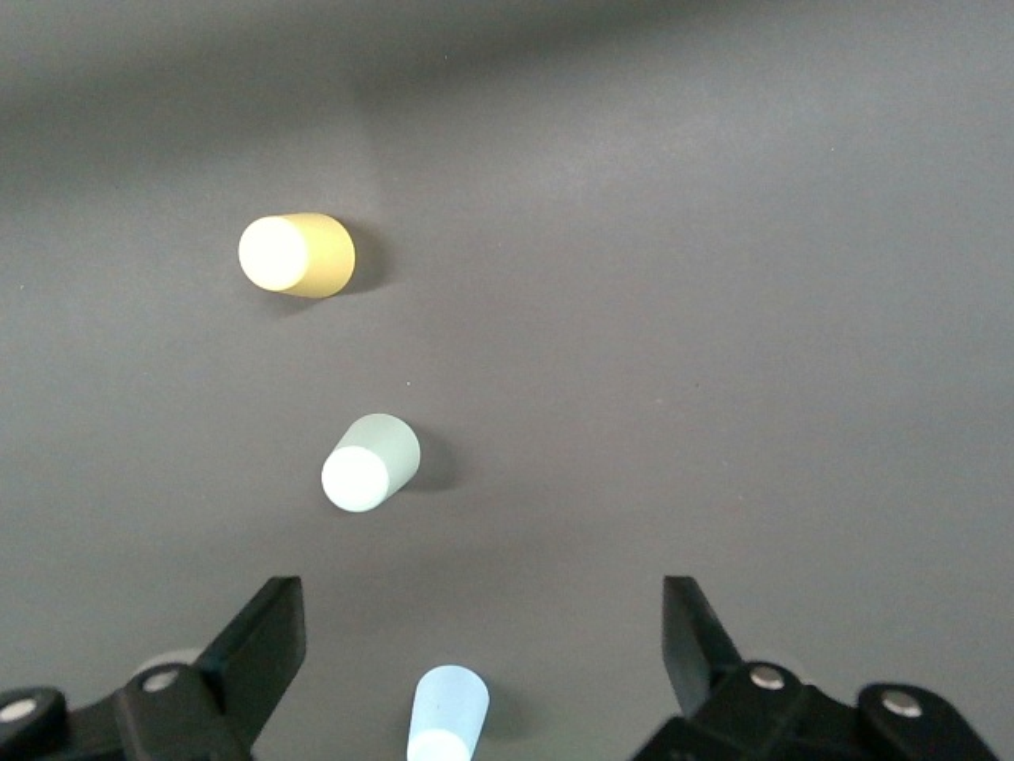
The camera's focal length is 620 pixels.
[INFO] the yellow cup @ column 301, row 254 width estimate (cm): 6.4
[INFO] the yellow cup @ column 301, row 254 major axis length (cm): 10.0
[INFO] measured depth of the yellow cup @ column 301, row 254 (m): 0.476
